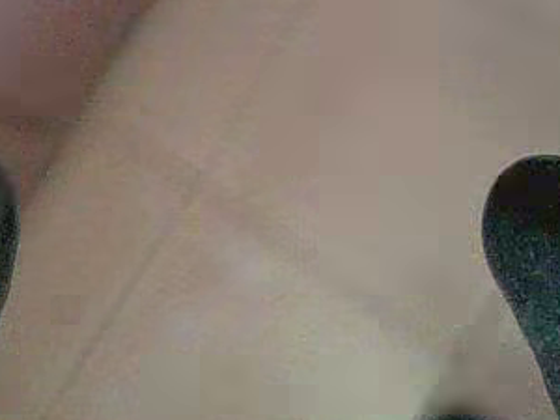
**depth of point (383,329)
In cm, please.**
Approximately 70 centimeters.

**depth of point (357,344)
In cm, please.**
Approximately 70 centimeters.

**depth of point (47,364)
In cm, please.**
Approximately 78 centimeters.

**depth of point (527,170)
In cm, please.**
Approximately 10 centimeters.

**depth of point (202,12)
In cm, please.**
Approximately 78 centimeters.

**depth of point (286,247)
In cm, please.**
Approximately 73 centimeters.

